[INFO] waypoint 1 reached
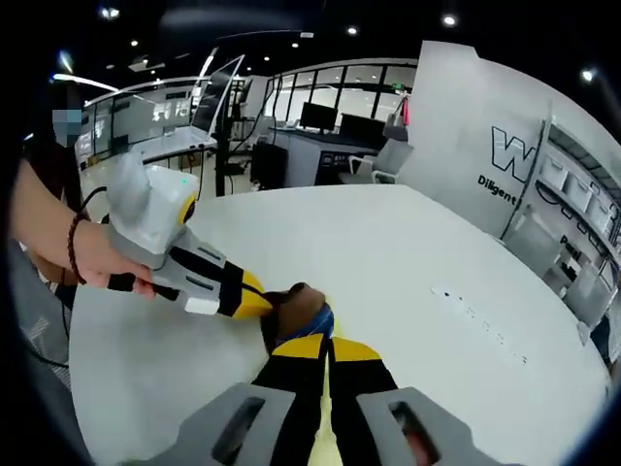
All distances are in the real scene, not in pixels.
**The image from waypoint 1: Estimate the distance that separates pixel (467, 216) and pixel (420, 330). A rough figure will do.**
Approx. 240 centimetres.

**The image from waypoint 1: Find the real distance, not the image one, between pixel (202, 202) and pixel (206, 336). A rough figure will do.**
Approx. 35 centimetres.

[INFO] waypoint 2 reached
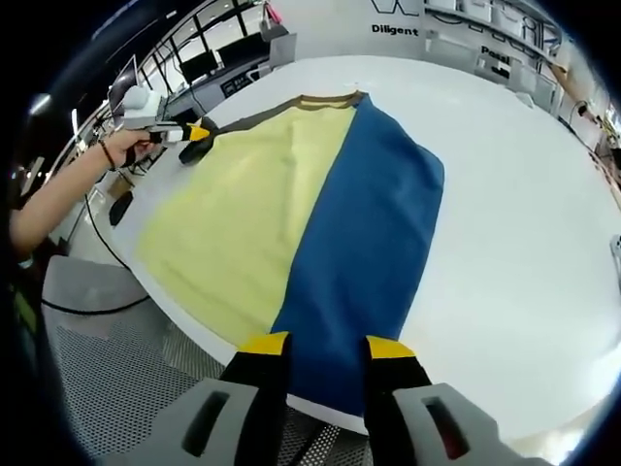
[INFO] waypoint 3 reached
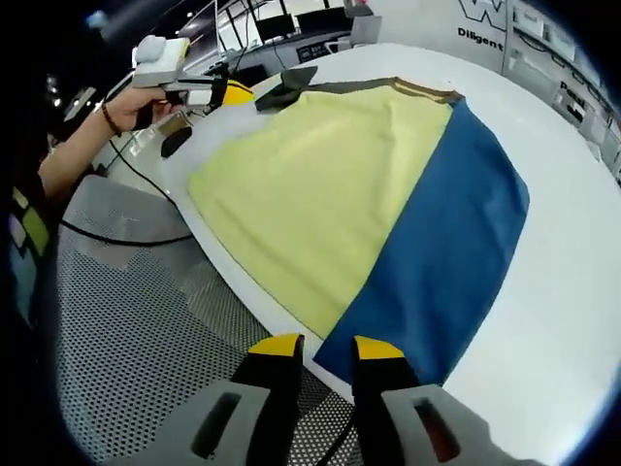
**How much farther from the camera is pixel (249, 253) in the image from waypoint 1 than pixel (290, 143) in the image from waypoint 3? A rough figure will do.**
6 centimetres.

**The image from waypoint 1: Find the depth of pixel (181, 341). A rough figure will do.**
Approx. 16 centimetres.

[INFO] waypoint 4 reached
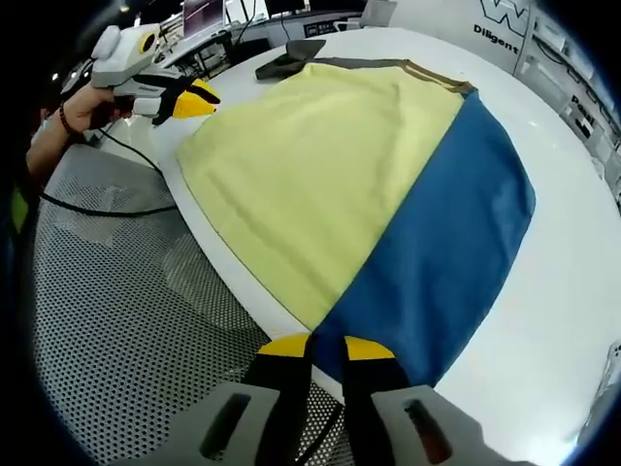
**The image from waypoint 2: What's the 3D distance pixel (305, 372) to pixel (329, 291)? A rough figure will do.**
Approx. 6 centimetres.

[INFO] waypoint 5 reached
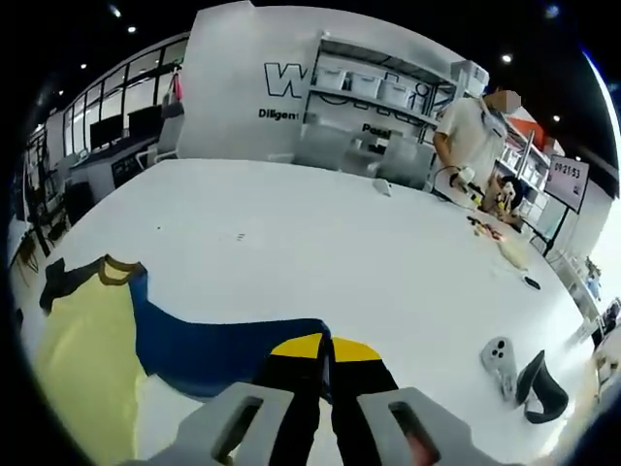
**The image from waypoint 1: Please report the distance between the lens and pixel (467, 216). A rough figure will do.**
Approx. 199 centimetres.

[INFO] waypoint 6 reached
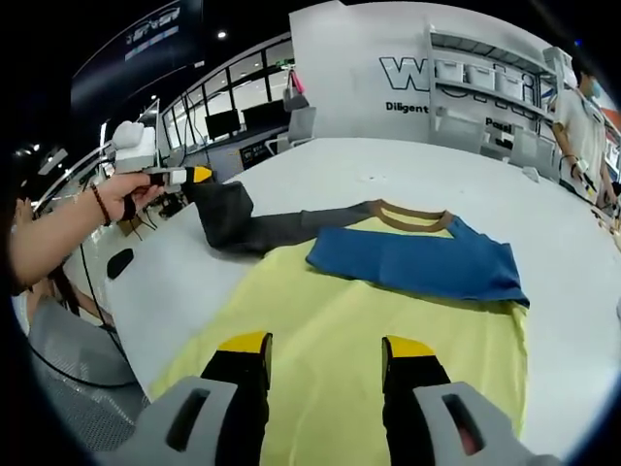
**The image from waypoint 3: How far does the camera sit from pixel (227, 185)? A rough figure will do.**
Approx. 23 centimetres.

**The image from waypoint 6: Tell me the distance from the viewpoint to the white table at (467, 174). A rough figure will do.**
Approx. 49 centimetres.

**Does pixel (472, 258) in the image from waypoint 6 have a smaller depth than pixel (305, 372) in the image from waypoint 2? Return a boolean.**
False

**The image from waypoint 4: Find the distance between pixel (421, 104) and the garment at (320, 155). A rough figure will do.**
Approx. 16 centimetres.

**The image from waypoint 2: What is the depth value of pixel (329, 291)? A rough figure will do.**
Approx. 15 centimetres.

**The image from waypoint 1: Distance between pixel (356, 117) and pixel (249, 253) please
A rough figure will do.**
Approx. 356 centimetres.

